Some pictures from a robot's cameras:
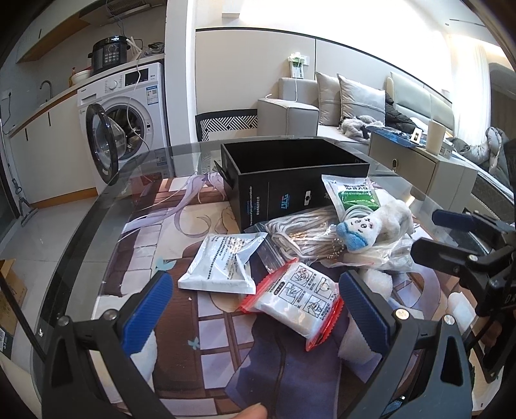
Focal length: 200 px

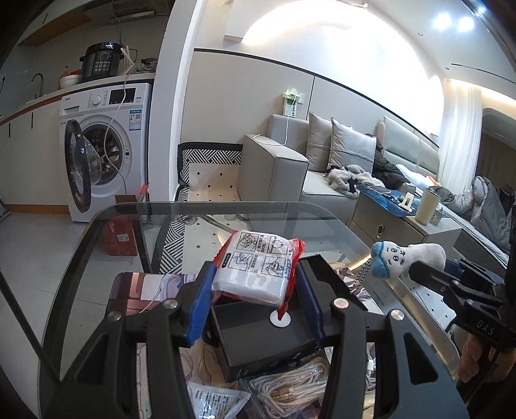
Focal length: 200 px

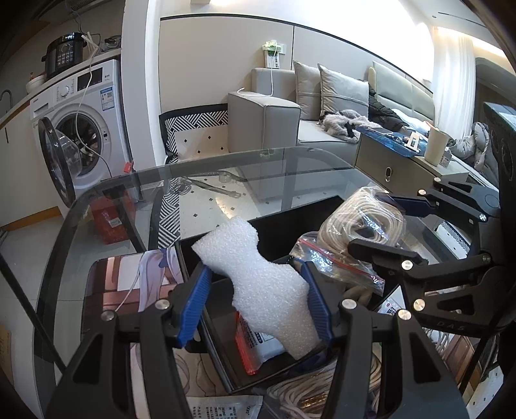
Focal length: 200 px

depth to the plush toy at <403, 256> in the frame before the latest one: 14cm
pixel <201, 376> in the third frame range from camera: 12cm
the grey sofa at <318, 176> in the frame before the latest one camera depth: 137cm
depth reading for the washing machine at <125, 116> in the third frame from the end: 88cm
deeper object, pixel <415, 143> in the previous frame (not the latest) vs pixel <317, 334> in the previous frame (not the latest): pixel <415, 143> in the previous frame (not the latest)
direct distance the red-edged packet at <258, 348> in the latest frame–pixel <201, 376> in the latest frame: 6cm
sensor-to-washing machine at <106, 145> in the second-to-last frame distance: 81cm
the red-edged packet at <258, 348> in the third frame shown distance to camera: 13cm
